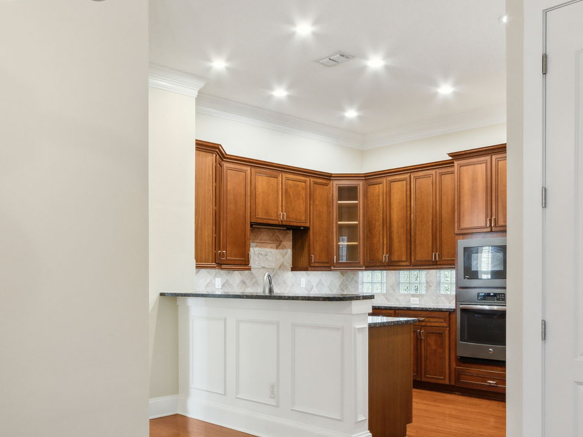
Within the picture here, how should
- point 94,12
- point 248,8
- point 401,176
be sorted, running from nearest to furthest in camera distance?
point 94,12 < point 248,8 < point 401,176

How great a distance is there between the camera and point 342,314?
3.80 metres

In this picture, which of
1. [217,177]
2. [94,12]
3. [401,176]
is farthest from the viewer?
[401,176]

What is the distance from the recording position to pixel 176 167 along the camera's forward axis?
17.4 feet

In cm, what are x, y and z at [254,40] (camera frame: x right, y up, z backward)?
(-27, 128, -466)

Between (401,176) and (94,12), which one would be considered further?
(401,176)

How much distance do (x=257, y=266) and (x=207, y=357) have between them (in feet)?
6.66

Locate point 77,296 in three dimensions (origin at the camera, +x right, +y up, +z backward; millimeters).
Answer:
(-1015, -382, -2870)

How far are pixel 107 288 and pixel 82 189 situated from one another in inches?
19.3

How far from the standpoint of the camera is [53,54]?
9.61 feet

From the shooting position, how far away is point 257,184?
20.8 feet

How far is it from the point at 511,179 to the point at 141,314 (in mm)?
1953

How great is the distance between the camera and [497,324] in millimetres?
5615

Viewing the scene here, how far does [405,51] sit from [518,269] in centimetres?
257

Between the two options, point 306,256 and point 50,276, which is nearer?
point 50,276

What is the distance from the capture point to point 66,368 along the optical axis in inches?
110

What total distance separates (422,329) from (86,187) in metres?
4.29

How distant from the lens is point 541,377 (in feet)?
8.50

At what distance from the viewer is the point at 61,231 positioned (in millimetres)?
2850

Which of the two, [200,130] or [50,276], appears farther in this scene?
[200,130]

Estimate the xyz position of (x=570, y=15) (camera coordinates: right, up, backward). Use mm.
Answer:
(1212, 864, -2704)

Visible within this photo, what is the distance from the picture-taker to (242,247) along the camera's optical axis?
6.08m

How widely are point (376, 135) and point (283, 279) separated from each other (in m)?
2.15
